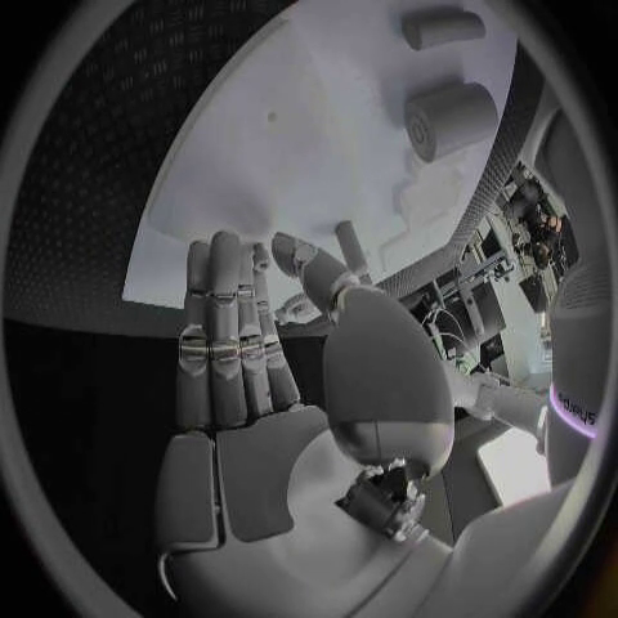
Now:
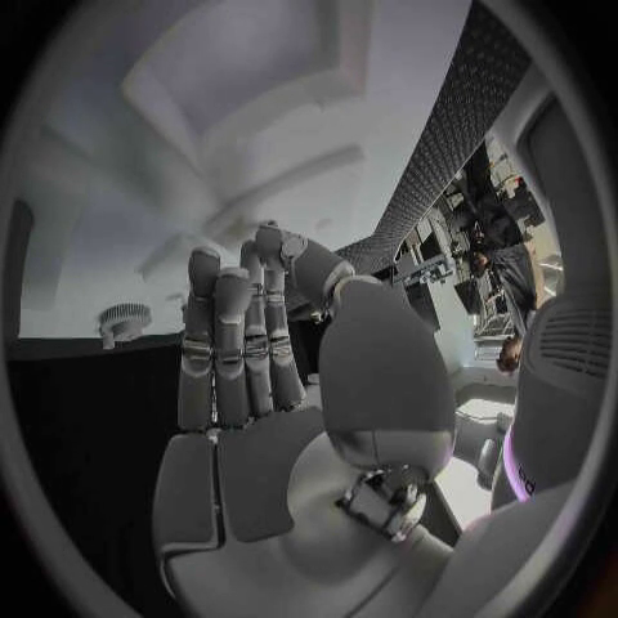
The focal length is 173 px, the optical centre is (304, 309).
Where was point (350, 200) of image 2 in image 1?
[439, 230]
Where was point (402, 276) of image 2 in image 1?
[466, 276]
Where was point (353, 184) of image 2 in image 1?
[441, 223]
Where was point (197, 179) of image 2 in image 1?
[391, 228]
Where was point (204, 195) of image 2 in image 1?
[389, 234]
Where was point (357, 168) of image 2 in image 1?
[444, 217]
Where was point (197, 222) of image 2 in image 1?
[380, 245]
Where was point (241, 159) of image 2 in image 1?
[408, 221]
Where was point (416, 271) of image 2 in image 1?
[479, 270]
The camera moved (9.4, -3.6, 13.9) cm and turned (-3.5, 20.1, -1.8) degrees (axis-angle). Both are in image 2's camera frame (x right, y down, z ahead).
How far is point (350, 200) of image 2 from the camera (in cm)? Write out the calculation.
Same point in image 1: (439, 230)
Lens distortion: too large to triangulate
Estimated depth ≈ 13.8 cm
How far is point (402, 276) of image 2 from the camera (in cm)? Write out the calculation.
Same point in image 1: (466, 276)
Lens distortion: too large to triangulate
Estimated depth ≈ 110.5 cm
